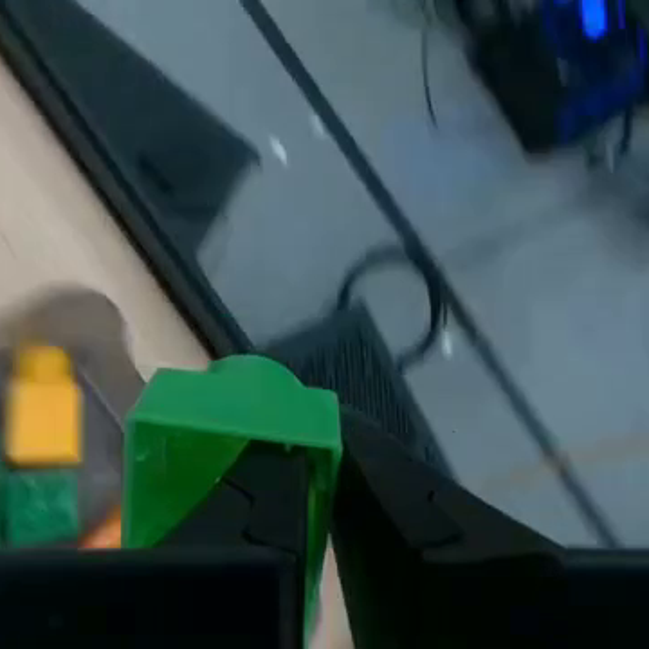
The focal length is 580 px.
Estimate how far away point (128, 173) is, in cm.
34.5
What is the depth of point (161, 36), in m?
1.470
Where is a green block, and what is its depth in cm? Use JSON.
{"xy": [40, 489], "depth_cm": 27.6}
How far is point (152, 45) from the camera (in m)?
1.451
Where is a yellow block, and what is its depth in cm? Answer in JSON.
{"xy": [44, 399], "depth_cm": 27.7}
